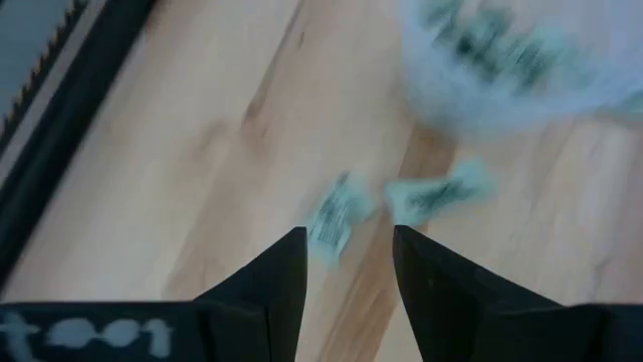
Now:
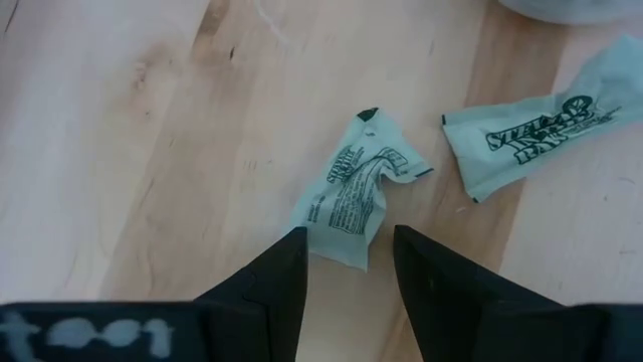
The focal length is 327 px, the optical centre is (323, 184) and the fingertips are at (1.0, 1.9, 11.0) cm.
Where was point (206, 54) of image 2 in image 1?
[249, 131]
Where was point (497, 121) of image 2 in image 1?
[414, 188]
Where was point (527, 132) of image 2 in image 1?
[428, 197]
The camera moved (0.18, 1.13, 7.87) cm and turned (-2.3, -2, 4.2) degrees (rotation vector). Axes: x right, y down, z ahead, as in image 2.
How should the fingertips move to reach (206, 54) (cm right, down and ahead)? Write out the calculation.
In image 1: (249, 131)
Lens distortion: small
With the camera's turn undone = (249, 131) rotated by (2.3, 2, -4.2) degrees = (256, 123)
Shift in y = 123 - 54 = 69 px
Pixels from centre = 123 - 184 = -61 px
Depth = (focal length * move down - pixels from centre * move ahead) / shift = (327 * 1.13 - (-61) * 7.87) / 69 = (369.51 - (-480.07)) / 69 = 849.58 / 69 = 12.3 cm
Right of the camera = (x - centre x) * depth / focal length = (206 - 323) * 12.3 / 327 = -4.4 cm
Down from the camera = (y - centre y) * depth / focal length = (54 - 184) * 12.3 / 327 = -4.9 cm
From the fingertips = (right, down, depth) - fingertips = (-4.4, -4.9, 12.3) - (1.0, 1.9, 11.0) = (-5.4, -6.8, 1.3) cm
Is that point where the fingertips would close? no
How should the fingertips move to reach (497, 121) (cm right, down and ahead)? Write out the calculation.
In image 1: (414, 188)
Lens distortion: small
With the camera's turn undone = (414, 188) rotated by (2.3, 2, -4.2) degrees = (426, 168)
Shift in x = 426 - 497 = -71 px
Pixels from centre = 426 - 323 = 103 px
Depth = (focal length * move right - pixels from centre * move ahead) / shift = (327 * 0.18 - 103 * 7.87) / (-71) = (58.86 - 810.61) / (-71) = -751.75 / (-71) = 10.6 cm
Right of the camera = (x - centre x) * depth / focal length = (497 - 323) * 10.6 / 327 = 5.6 cm
Down from the camera = (y - centre y) * depth / focal length = (121 - 184) * 10.6 / 327 = -2.0 cm
From the fingertips = (right, down, depth) - fingertips = (5.6, -2.0, 10.6) - (1.0, 1.9, 11.0) = (4.6, -3.9, -0.4) cm
Is that point where the fingertips would close? no
